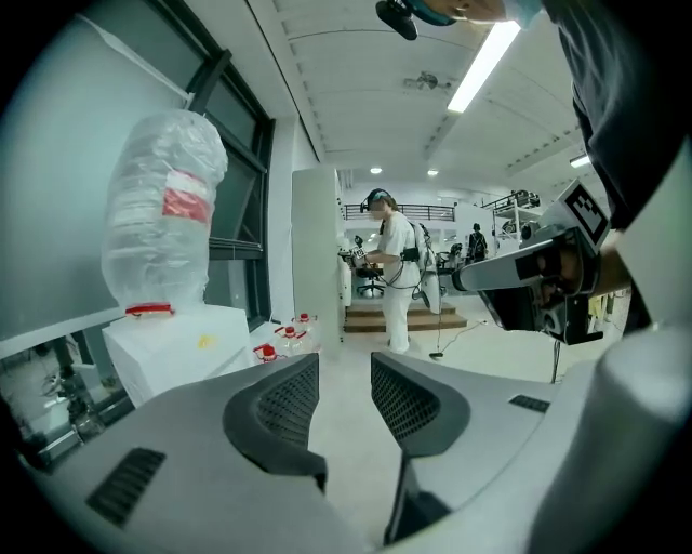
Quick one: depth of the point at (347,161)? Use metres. About 2.819 m.
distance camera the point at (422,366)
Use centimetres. The camera is 8.2 cm from the point at (422,366).
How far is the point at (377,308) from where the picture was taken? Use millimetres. Its depth is about 2686 mm.
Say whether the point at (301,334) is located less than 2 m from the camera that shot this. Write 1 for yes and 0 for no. 1
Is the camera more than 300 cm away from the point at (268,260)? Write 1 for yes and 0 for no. 0
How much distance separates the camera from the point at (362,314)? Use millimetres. The camera is 2593 mm from the point at (362,314).
